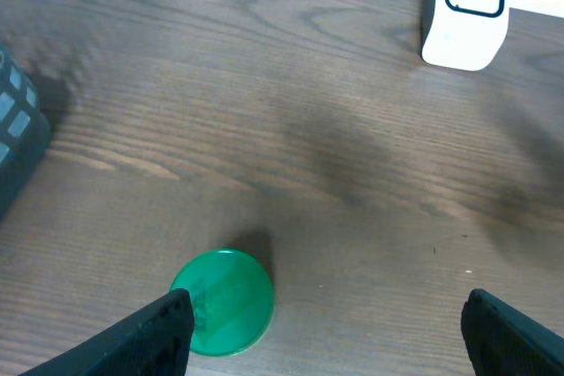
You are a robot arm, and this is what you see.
how much do we shift the wrist sideways to center the fingers on the green disc at pixel (224, 278) Answer: 6.3 cm left
In the direction the gripper is pointing, how far off is the green disc at pixel (224, 278)? Answer: 9.6 cm
